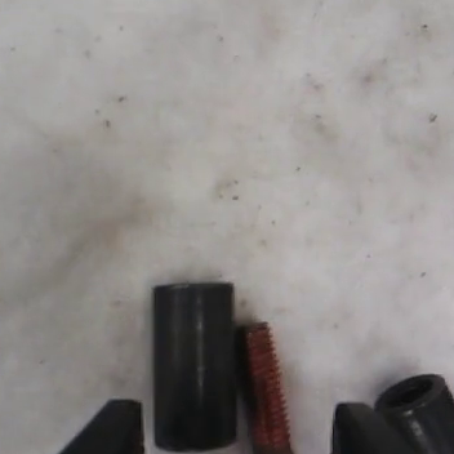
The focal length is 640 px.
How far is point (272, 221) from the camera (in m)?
0.151
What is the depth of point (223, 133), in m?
0.149
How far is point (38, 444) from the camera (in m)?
0.133
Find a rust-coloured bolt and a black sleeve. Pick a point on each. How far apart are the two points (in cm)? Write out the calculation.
Rust-coloured bolt: at (270, 449), depth ≈ 13.9 cm
Black sleeve: at (192, 365), depth ≈ 12.9 cm
Gap in the image plane ≈ 2.6 cm
Depth gap = 13.9 - 12.9 = 1.0 cm
Straight-line distance = sqrt(gap in the image plane^2 + depth gap^2) = sqrt(2.6^2 + 1.0^2) = 2.8 cm
